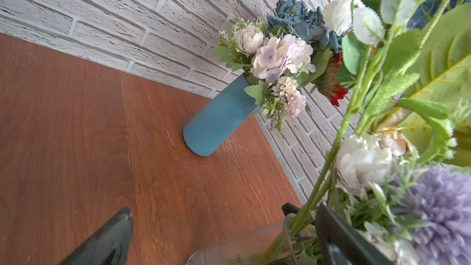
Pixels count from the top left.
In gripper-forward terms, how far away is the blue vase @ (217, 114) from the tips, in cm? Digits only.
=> 31
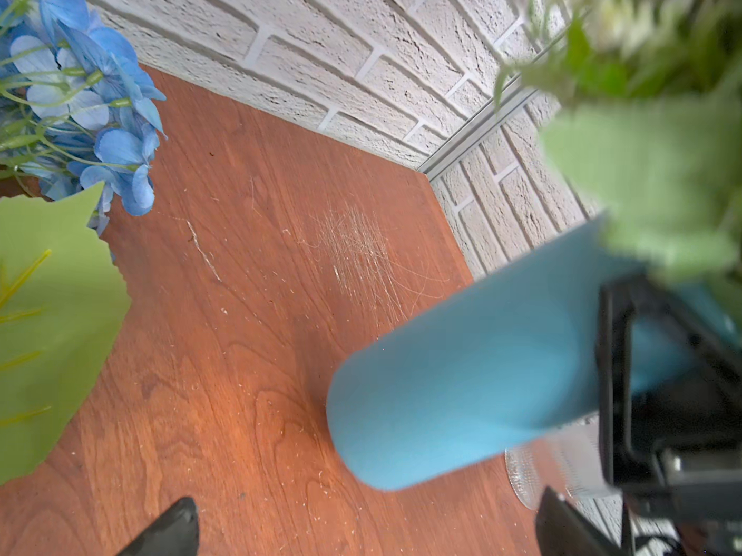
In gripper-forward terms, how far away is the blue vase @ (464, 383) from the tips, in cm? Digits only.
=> 9
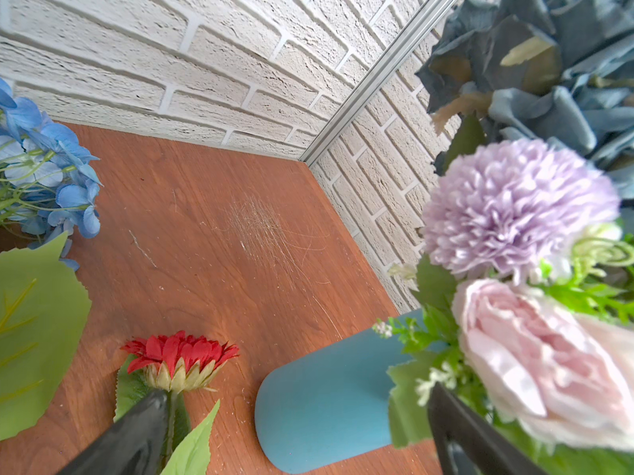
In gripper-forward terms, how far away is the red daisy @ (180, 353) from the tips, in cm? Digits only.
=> 10
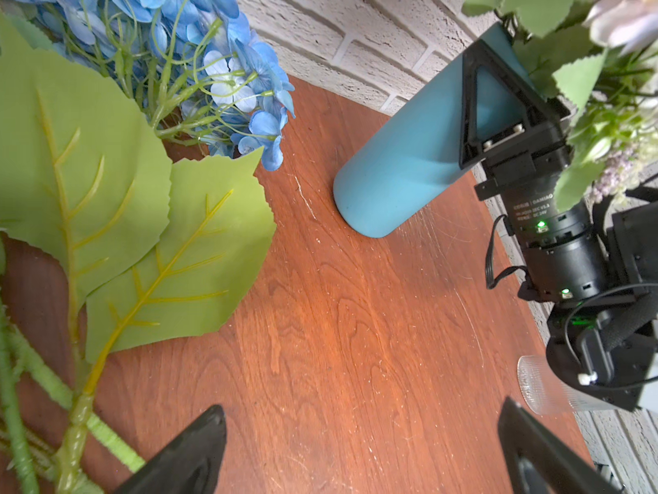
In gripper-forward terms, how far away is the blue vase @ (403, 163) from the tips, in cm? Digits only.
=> 22
